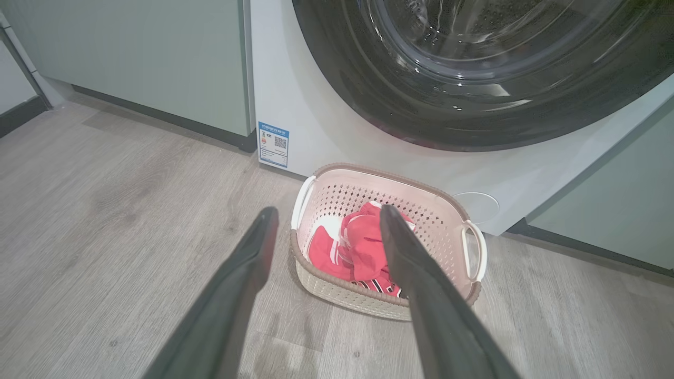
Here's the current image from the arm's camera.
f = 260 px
The picture puts the point at x=372, y=277 at a depth of 40.3 cm.
Between the point at x=435, y=25 and the point at x=537, y=314, the one that lies farther from the camera is the point at x=537, y=314.
The scene depth at the point at x=210, y=228 is 53.6 cm.
Along the camera's viewing axis, the point at x=277, y=352 is 41.6 cm out.
The point at x=305, y=21 appears at a camera distance of 34.3 cm.
Measured point to point, the point at x=530, y=141 and the point at x=435, y=25 are 22.2 cm apart.
Going straight from the point at x=210, y=228 to the point at x=372, y=277 covers 35.2 cm.
Seen from the camera, the point at x=530, y=141 lies at a depth of 37.8 cm.
